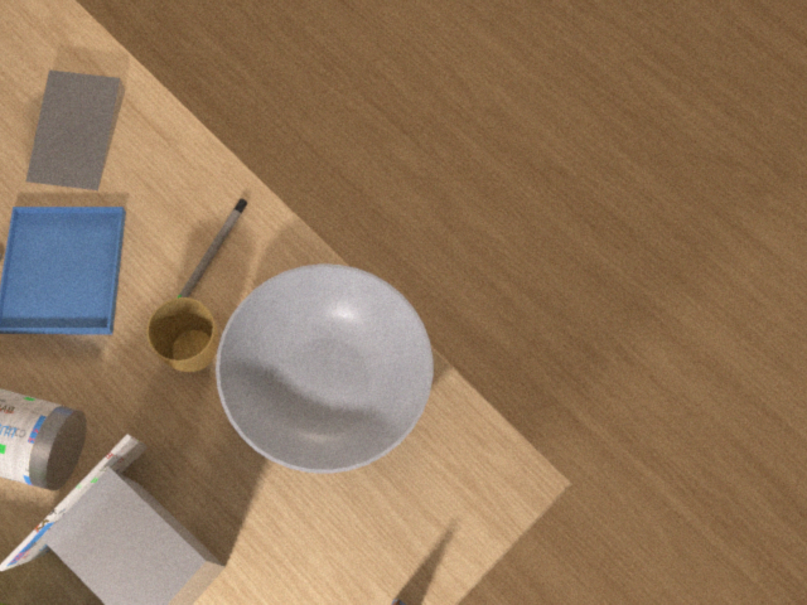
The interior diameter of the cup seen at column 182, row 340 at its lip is 5.4 cm.
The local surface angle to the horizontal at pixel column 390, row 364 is 38 deg.
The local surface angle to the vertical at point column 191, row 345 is 90 deg.
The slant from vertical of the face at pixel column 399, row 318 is 31 deg.
